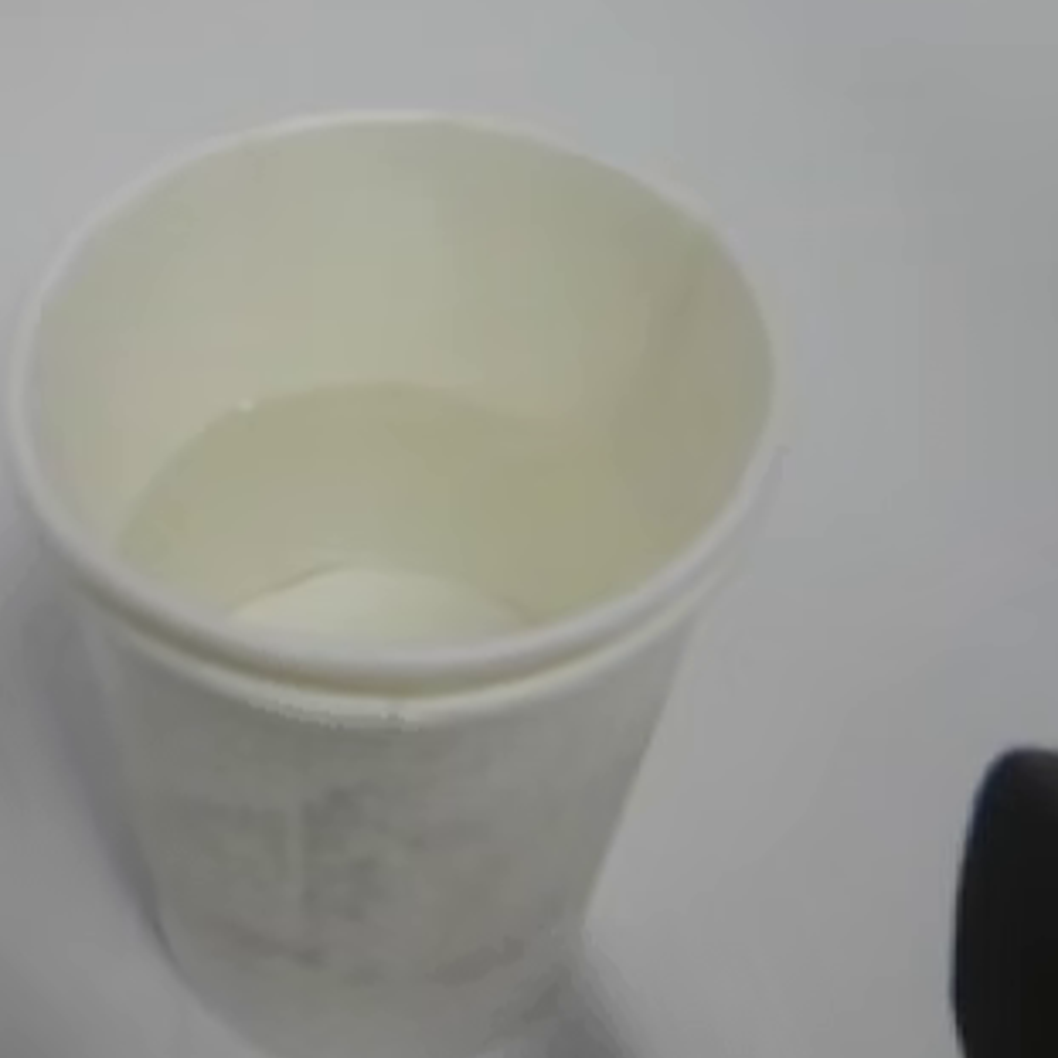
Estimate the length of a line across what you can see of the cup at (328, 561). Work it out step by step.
Actual size ≈ 9.3 cm
Edge pixels: (164, 938), (516, 130)
Size in pixels = √((516 − 164)² + (938 − 130)²) = 881 px
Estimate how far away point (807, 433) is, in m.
0.263
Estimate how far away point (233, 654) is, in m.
0.120
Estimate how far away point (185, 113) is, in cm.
32.8
